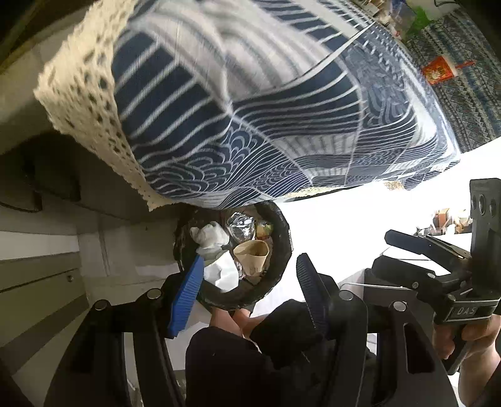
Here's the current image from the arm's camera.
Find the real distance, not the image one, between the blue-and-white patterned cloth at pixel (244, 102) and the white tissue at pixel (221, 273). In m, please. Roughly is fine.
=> 0.39
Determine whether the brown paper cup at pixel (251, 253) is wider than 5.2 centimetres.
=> Yes
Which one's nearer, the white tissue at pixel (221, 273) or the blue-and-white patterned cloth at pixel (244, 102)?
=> blue-and-white patterned cloth
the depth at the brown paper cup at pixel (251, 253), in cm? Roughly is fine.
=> 44
